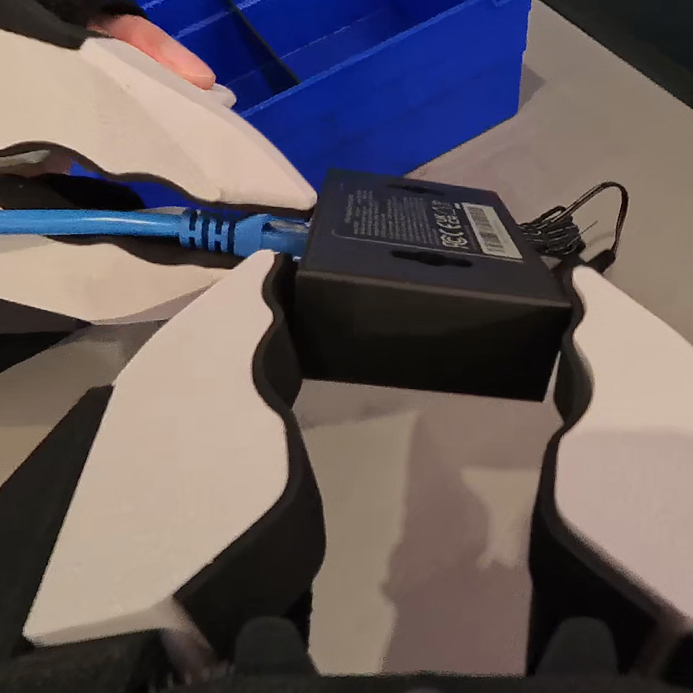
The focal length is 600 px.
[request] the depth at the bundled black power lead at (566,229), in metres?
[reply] 0.313 m
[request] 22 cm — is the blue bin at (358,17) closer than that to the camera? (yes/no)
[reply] No
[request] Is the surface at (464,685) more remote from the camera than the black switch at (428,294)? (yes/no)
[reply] No
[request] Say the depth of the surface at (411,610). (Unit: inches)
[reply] 10.4 in
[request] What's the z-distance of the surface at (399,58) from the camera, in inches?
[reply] 12.4 in
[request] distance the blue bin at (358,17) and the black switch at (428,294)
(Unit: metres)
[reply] 0.469 m
